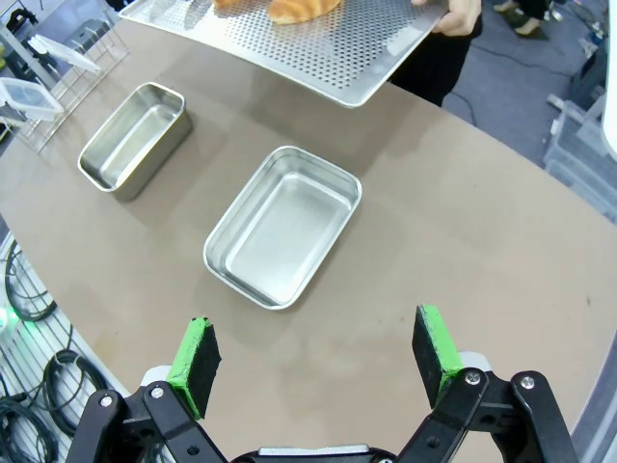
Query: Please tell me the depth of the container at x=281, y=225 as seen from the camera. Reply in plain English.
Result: Relative to the camera, the container at x=281, y=225 sits at a depth of 457 mm.
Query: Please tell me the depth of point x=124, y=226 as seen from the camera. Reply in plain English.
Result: Relative to the camera, point x=124, y=226 sits at a depth of 483 mm.
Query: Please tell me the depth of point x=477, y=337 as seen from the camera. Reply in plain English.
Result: Relative to the camera, point x=477, y=337 sits at a depth of 387 mm.
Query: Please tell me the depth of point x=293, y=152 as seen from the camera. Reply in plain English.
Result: Relative to the camera, point x=293, y=152 sits at a depth of 440 mm.
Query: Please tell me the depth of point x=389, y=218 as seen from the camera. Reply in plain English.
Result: Relative to the camera, point x=389, y=218 sits at a depth of 445 mm.
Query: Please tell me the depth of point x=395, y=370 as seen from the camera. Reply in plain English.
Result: Relative to the camera, point x=395, y=370 sits at a depth of 386 mm.
